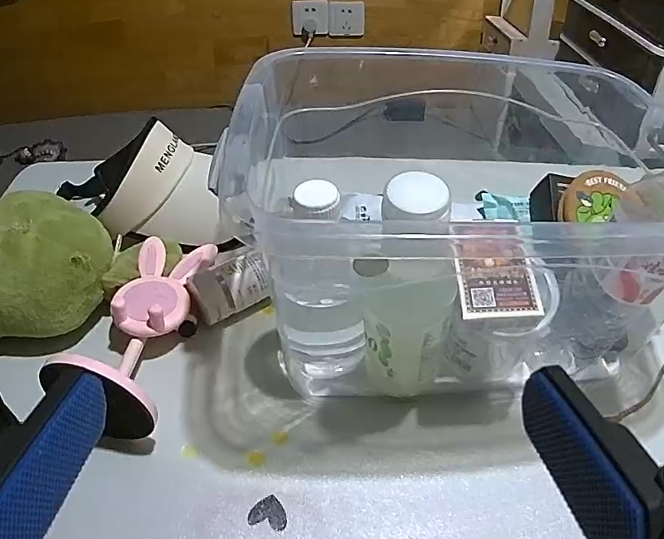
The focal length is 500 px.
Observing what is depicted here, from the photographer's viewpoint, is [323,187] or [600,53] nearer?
[323,187]

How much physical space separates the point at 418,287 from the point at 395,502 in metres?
0.170

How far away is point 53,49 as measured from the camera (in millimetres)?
1049

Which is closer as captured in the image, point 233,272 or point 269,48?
point 233,272

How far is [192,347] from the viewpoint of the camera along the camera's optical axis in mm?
434

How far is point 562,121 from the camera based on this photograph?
456 millimetres

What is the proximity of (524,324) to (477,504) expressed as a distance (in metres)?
0.141

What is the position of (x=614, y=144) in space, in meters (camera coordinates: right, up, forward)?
(0.292, 0.121, 0.439)

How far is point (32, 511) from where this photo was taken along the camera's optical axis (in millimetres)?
72

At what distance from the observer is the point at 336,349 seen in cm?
35.0

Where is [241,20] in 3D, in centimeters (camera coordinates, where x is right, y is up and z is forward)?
(-21.0, 57.9, 104.5)

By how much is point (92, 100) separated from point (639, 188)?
50.32 inches

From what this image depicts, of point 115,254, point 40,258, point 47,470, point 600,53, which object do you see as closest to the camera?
point 47,470

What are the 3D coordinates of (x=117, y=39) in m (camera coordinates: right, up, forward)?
(-0.531, 0.563, 1.053)

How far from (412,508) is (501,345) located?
0.136 m

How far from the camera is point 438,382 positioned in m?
0.383

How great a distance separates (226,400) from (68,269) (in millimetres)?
179

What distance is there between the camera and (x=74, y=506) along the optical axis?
1.035 ft

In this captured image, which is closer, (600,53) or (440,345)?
(440,345)

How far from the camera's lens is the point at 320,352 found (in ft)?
1.161

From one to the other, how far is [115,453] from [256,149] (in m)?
0.262

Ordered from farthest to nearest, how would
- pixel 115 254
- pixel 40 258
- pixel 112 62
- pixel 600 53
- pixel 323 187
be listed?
pixel 112 62 → pixel 600 53 → pixel 115 254 → pixel 40 258 → pixel 323 187

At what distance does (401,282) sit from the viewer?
28.3 centimetres
